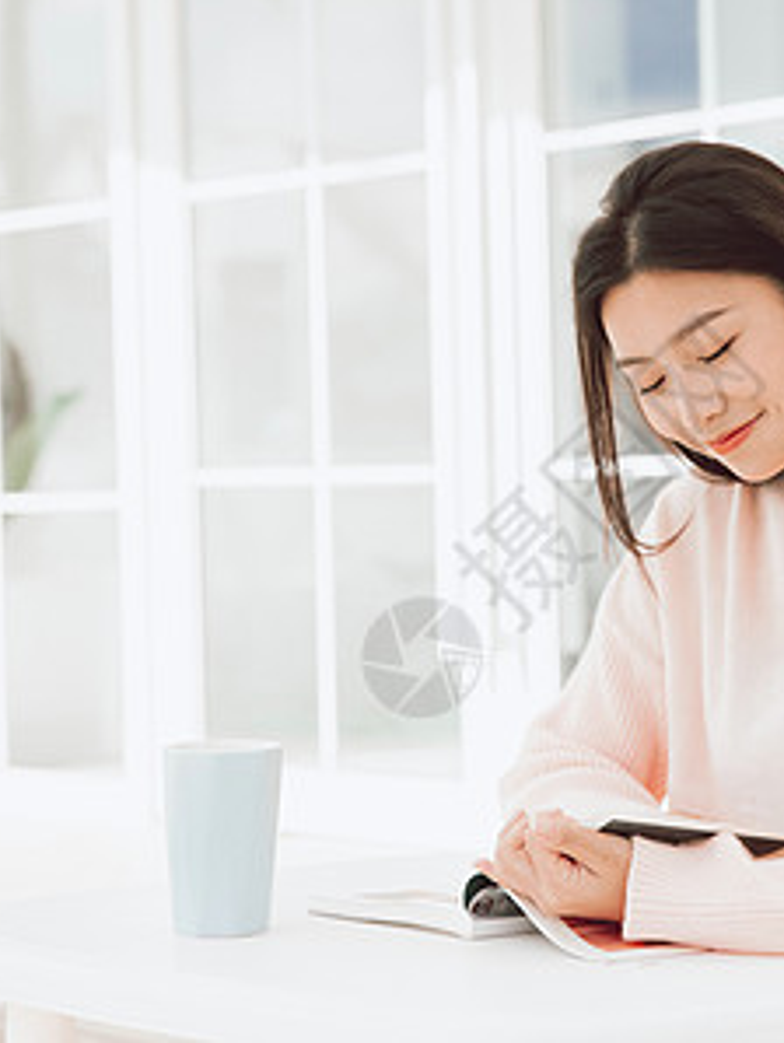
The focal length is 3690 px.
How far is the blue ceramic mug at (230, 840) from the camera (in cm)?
207.3
